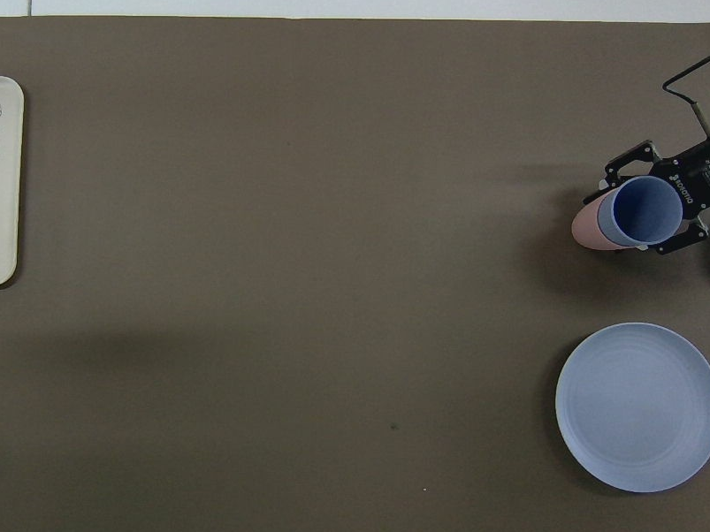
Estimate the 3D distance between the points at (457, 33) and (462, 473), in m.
0.63
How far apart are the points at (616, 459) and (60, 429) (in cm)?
76.0
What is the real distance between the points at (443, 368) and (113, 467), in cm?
47.5
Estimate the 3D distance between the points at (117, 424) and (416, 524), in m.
0.43
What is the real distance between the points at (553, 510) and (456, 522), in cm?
13.3
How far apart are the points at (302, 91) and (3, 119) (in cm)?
43.7
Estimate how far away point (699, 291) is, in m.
0.85
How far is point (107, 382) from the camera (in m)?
0.84
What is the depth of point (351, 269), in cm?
85.9
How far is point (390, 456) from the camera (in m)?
0.83
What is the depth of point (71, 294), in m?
0.85
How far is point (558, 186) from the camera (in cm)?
87.5
